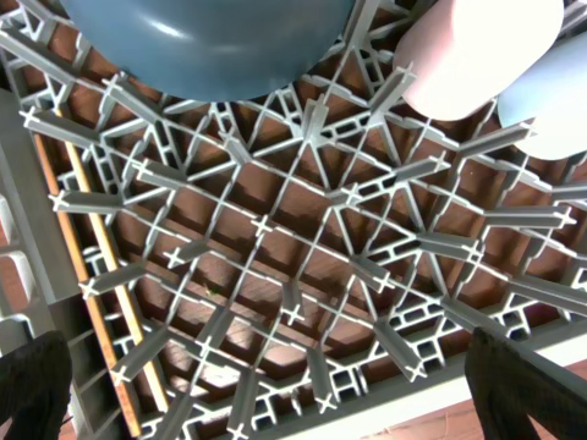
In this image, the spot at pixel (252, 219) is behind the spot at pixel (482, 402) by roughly 20.4 centimetres.
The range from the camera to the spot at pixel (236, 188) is 31.2 centimetres.
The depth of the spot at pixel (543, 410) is 7.3 centimetres.
